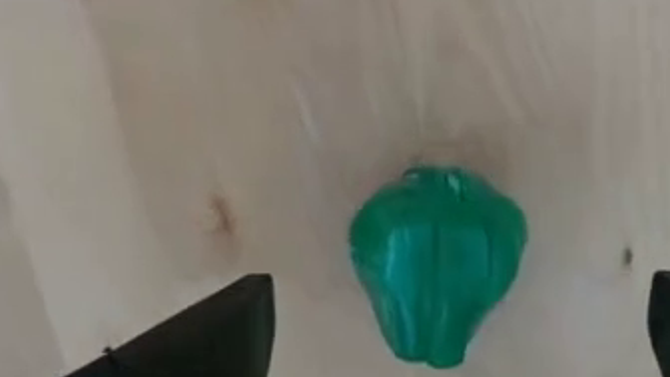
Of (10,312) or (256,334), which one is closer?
(256,334)

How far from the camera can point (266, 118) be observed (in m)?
0.207

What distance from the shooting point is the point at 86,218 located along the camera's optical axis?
0.745ft

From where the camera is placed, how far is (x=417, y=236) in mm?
169

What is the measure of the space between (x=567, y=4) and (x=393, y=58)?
53mm

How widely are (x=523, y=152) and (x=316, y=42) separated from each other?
0.072 meters

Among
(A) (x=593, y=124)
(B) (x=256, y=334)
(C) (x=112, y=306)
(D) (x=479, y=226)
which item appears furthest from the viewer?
(C) (x=112, y=306)

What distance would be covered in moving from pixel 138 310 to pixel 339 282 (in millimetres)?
73

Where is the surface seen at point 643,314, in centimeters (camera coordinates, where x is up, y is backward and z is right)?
(-4.2, -20.3, 10.2)

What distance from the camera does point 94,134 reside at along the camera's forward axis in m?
0.218

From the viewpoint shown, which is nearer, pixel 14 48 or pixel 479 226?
pixel 479 226

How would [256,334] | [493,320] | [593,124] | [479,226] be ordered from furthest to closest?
[493,320] > [593,124] > [479,226] > [256,334]

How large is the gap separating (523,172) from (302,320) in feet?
0.296

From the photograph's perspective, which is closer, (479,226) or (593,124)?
(479,226)

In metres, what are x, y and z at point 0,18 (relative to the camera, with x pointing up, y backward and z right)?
(0.053, -0.213, -0.104)

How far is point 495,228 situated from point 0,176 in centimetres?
16.6

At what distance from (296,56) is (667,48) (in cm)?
11.1

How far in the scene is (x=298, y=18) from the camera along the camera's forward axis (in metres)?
0.197

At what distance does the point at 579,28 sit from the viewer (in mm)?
184

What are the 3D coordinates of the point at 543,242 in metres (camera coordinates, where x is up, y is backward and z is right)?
(-0.017, -0.203, 0.068)

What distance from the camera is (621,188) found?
0.636ft

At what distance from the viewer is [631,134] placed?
0.189 meters

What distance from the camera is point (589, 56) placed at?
18.5 cm
